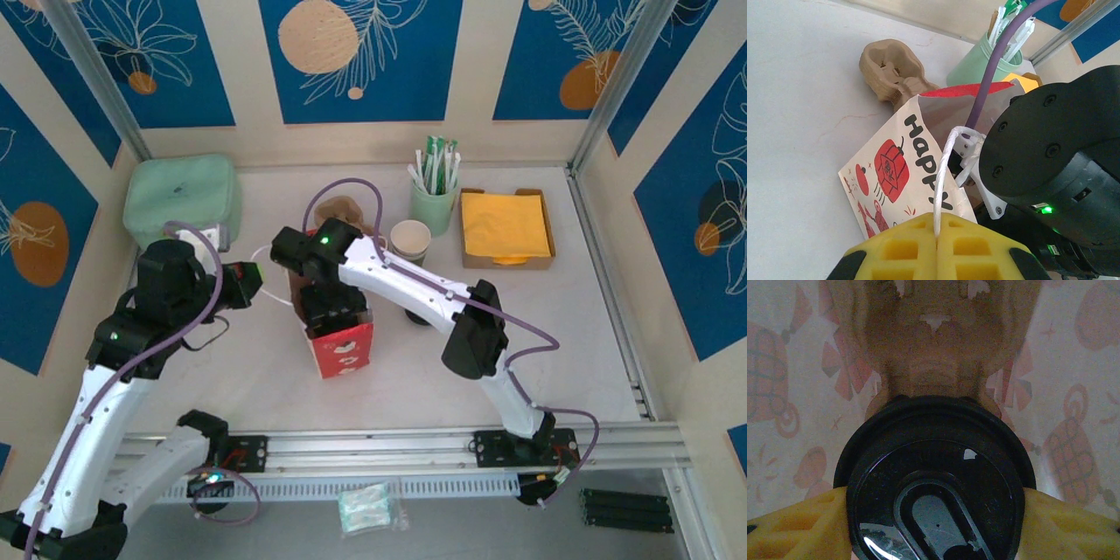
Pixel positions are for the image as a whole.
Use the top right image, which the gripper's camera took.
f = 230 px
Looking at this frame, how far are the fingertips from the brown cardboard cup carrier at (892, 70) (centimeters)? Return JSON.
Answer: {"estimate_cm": 41.6}
